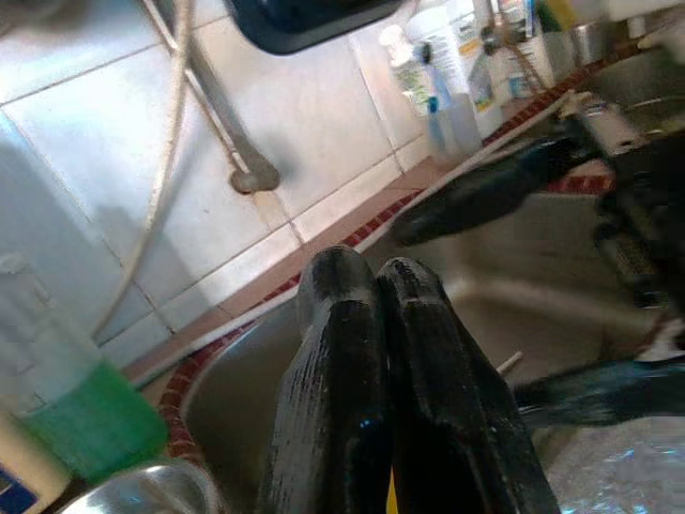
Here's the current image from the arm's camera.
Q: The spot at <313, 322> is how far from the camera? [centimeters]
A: Maybe 7.4 cm.
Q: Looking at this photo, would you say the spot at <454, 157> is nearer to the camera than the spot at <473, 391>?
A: no
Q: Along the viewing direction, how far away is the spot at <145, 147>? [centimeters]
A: I'd estimate 45.1 cm.
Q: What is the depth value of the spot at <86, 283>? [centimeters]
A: Close to 43.7 cm.
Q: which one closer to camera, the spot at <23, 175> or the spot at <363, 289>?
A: The spot at <363, 289> is the nearer one.
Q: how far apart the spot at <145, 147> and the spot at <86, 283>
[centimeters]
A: The distance is about 15.3 cm.
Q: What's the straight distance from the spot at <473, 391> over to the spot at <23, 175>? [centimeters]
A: I get 47.8 cm.
